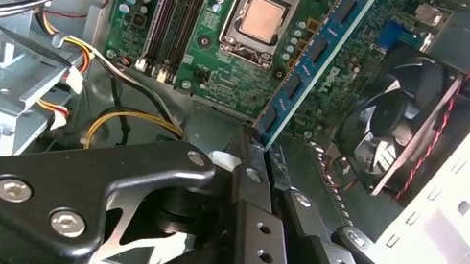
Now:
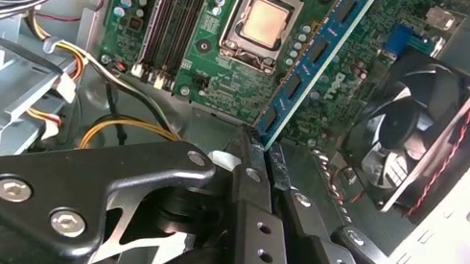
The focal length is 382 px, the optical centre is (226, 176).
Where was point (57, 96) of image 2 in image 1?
[64, 89]
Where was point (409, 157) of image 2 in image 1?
[397, 144]
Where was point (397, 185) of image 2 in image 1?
[386, 170]
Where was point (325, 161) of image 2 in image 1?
[321, 153]
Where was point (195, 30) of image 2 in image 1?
[196, 26]
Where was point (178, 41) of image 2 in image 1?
[180, 37]
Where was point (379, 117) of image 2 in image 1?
[371, 108]
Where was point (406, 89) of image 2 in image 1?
[396, 82]
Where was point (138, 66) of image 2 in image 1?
[142, 60]
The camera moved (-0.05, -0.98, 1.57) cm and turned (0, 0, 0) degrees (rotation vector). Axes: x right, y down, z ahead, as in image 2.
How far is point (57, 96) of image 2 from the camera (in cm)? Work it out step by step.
Same point in image 1: (64, 89)
Lens distortion: small
Without the rotation = (64, 89) rotated by (0, 0, 0) degrees = (64, 89)
Parallax in x = 64 - 57 = 7 px, too small to triangulate
Estimated depth ≈ 34.4 cm
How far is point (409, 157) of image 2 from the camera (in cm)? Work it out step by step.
Same point in image 1: (397, 144)
Lens distortion: small
Without the rotation = (397, 144) rotated by (0, 0, 0) degrees = (397, 144)
Parallax in y = 144 - 157 = -13 px
Pixels from centre = 144 - 176 = -32 px
Depth = (focal length * move down - pixels from centre * move ahead) / parallax = (382 * (-0.98) - (-32) * 1.57) / (-13) = (-374.36 - (-50.24)) / (-13) = -324.12 / (-13) = 24.9 cm
